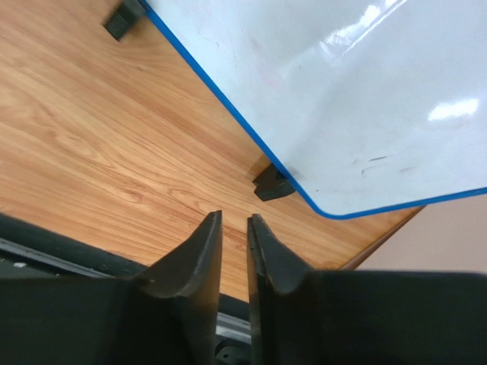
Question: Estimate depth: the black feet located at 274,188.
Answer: 24.6 centimetres

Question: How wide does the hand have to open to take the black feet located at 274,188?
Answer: 2.6 centimetres

